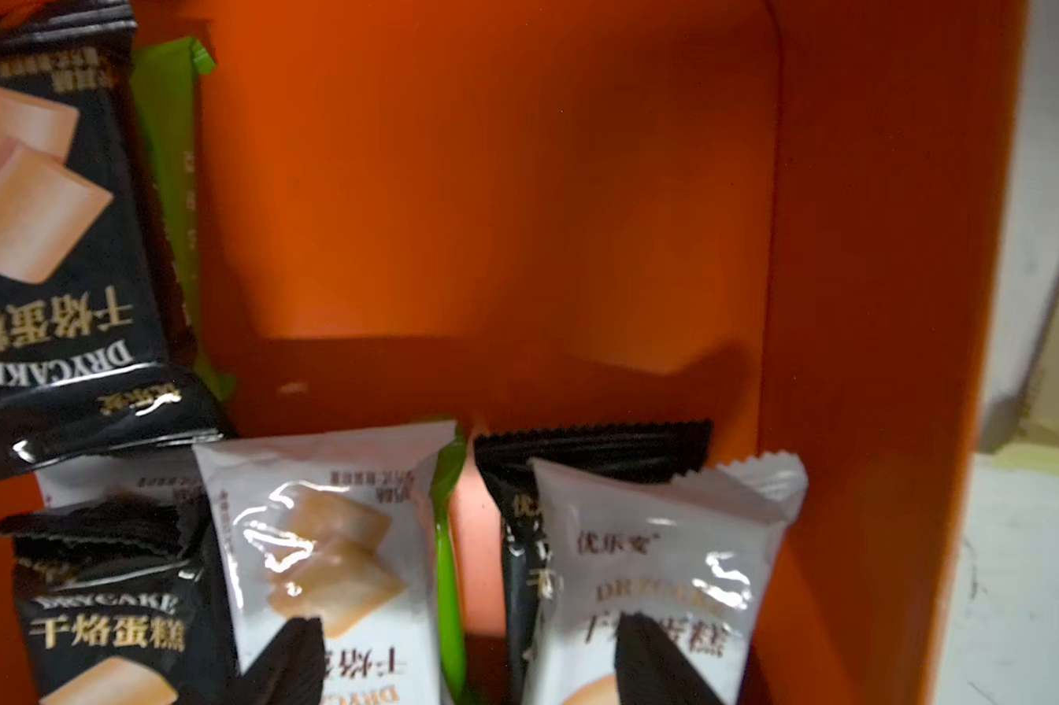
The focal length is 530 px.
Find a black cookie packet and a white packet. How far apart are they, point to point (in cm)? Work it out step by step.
Black cookie packet: pixel (119, 590), depth: about 10.9 cm
White packet: pixel (318, 501), depth: about 10.5 cm
Difference in the image plane: about 4.6 cm
Depth difference = 10.9 - 10.5 = 0.4 cm
Straight-line distance = sqrt(difference in the image plane^2 + depth difference^2) = sqrt(4.6^2 + 0.4^2) = 4.6 cm
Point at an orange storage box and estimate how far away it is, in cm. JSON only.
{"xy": [607, 127], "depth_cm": 11.9}
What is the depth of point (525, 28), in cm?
11.6
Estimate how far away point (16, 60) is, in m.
0.092
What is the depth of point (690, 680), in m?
0.076
